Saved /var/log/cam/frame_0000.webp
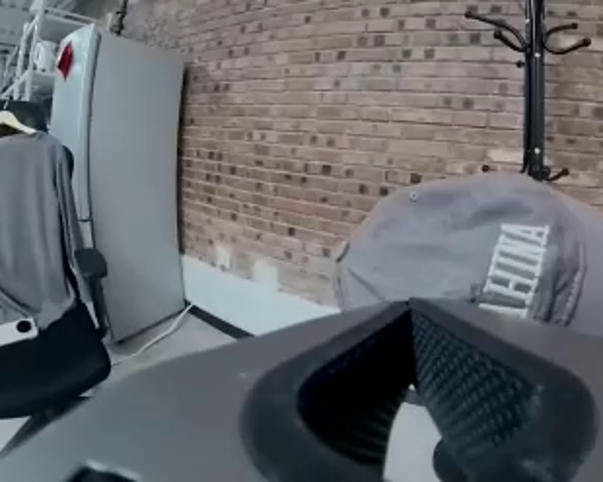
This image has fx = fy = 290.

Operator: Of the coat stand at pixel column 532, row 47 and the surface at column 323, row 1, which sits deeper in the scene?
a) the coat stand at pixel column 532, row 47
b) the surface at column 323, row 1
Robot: b)
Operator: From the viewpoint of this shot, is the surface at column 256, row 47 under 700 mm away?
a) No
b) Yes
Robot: a)
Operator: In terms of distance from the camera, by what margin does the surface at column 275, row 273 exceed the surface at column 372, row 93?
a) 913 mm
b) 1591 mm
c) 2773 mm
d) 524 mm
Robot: d)
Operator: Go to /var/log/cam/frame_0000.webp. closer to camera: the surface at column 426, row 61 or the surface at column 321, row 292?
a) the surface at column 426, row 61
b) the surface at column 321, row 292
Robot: a)
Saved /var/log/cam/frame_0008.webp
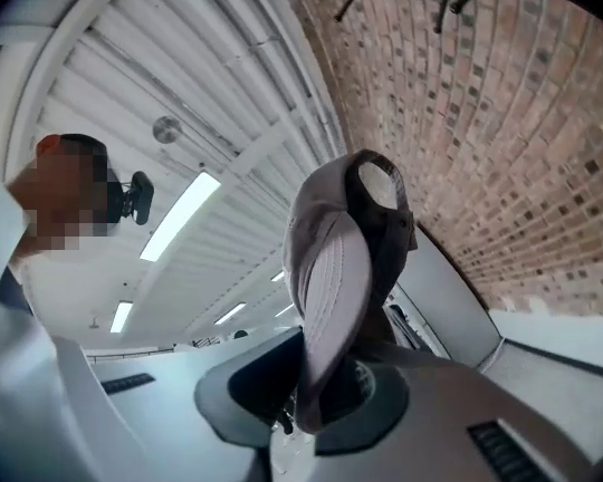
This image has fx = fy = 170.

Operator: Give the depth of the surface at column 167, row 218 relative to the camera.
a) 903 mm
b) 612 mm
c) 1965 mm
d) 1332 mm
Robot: d)
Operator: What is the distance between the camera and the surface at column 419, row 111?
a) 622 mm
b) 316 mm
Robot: a)
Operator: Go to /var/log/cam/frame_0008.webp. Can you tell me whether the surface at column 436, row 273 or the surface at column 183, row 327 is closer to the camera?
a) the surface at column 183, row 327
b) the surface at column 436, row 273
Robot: b)
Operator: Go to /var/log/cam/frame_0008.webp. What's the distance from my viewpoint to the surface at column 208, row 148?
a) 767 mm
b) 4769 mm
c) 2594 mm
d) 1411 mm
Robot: d)
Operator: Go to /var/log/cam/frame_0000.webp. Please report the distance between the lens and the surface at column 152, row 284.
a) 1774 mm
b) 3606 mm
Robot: a)
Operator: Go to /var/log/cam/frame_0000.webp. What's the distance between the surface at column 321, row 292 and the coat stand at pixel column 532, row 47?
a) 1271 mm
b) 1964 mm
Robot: a)
